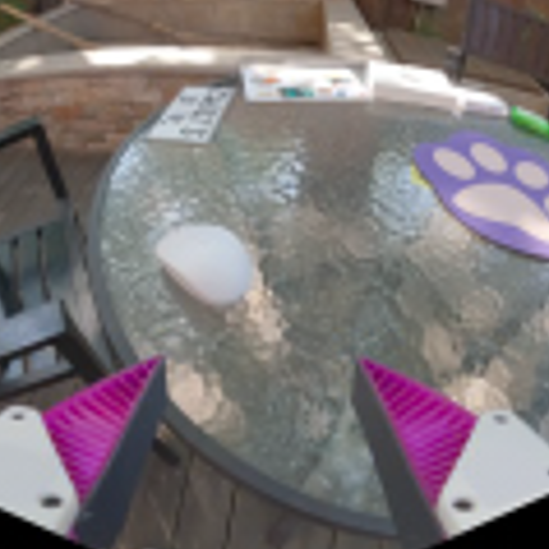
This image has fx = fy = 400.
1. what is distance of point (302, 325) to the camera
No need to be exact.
32 centimeters
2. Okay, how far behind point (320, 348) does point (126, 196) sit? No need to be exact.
11 centimeters
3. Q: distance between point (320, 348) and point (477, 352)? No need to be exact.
13 centimeters
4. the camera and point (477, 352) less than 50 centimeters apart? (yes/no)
Yes
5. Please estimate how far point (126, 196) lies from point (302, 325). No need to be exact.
24 centimeters
